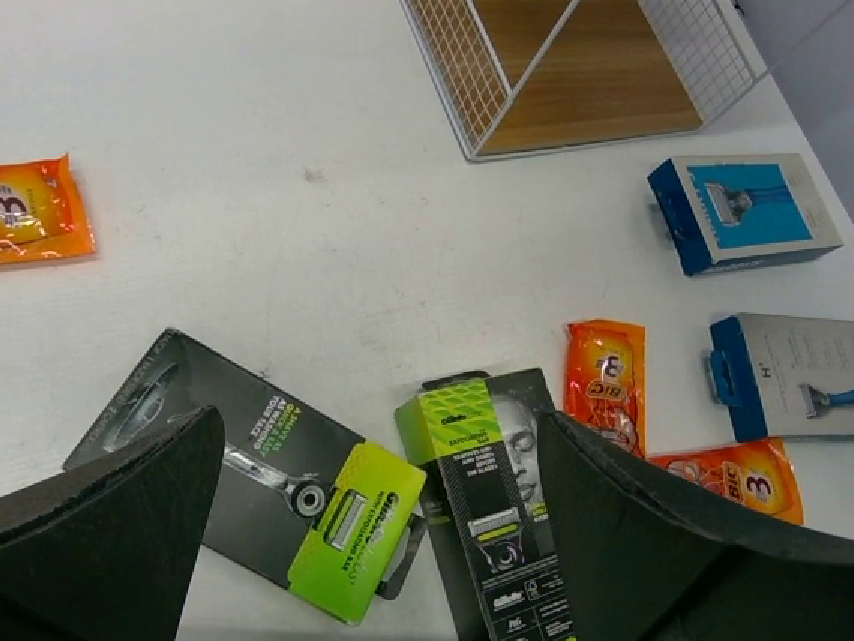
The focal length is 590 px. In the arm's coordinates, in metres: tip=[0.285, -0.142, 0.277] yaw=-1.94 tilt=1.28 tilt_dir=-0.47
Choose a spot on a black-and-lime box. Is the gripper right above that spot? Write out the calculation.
Black-and-lime box: at (312, 503)
Going straight down, the gripper lands at: (281, 509)
Error right in the picture: about 0.018 m
Error up in the picture: about 0.004 m
Picture right, in the arm's axes = (cos(yaw), sin(yaw)) = (cos(-1.94), sin(-1.94)) = (-0.361, -0.933)
Picture up, in the arm's axes = (-sin(yaw), cos(yaw)) = (0.933, -0.361)
Move = error right * picture right + error up * picture up = 0.018 * (-0.361, -0.933) + 0.004 * (0.933, -0.361) = (-0.003, -0.018) m
Target = tip + move = (0.285, -0.142) + (-0.003, -0.018) = (0.282, -0.160) m
Distance to move = sqrt((-0.003)^2 + (-0.018)^2) = 0.018 m
Lined up (within 0.02 m)? 0.018 < 0.02, so yes
